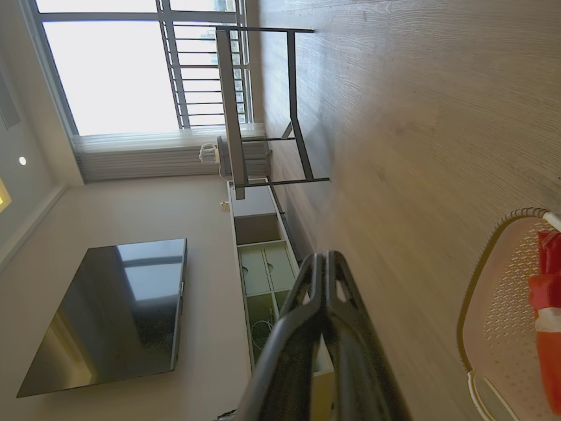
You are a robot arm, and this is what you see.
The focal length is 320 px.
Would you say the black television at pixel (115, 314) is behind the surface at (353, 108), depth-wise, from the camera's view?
Yes
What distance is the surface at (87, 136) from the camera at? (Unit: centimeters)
359.9 centimeters
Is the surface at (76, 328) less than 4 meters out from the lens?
Yes
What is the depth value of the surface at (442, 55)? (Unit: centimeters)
66.8 centimeters
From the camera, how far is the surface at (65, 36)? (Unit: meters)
3.202 meters
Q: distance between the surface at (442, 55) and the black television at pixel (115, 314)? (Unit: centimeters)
207.4 centimeters
